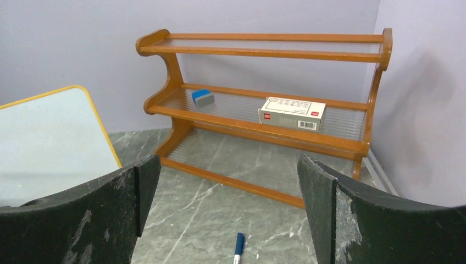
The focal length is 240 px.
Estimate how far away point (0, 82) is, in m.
0.73
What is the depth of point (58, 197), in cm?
8.9
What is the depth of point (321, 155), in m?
0.60
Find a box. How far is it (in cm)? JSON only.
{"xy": [287, 113], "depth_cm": 43.2}
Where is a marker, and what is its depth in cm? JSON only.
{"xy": [240, 238], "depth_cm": 44.1}
